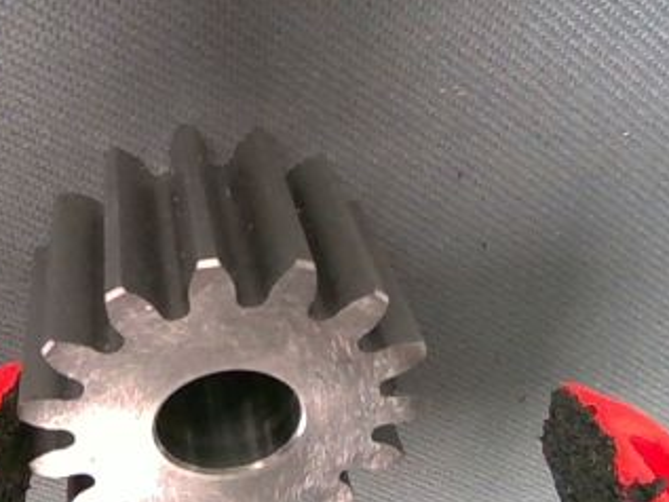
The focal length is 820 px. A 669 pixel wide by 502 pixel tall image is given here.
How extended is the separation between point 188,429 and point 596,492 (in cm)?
4.3

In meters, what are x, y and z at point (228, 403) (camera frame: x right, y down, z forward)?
(-0.011, 0.016, 0.088)

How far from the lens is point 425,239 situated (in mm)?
107

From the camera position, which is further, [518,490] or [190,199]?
[518,490]

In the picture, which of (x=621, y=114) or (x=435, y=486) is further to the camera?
(x=435, y=486)

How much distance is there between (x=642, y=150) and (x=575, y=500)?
1.69 inches

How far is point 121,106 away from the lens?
0.086 metres

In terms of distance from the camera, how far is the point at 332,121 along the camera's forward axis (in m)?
0.093

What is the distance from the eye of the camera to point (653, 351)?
0.131 metres

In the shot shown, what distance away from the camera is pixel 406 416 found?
0.282 ft

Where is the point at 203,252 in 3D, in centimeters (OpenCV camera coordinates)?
(-1.1, 0.0, 7.1)

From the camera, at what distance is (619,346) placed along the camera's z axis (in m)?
0.129

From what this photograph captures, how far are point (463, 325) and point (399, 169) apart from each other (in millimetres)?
30

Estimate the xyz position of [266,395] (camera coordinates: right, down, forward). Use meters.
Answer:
(-0.007, 0.015, 0.087)

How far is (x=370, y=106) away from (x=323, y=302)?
1.05 inches

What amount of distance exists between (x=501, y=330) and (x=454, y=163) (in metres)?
0.031

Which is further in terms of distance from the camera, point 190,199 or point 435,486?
point 435,486

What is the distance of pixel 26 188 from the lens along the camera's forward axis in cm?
8.9

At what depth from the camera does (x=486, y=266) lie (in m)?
0.113

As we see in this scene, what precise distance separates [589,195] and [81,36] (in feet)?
0.218

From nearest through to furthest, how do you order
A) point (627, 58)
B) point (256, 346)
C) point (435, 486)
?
point (256, 346), point (627, 58), point (435, 486)

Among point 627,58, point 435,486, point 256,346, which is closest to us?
point 256,346

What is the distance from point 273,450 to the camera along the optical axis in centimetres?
8.5
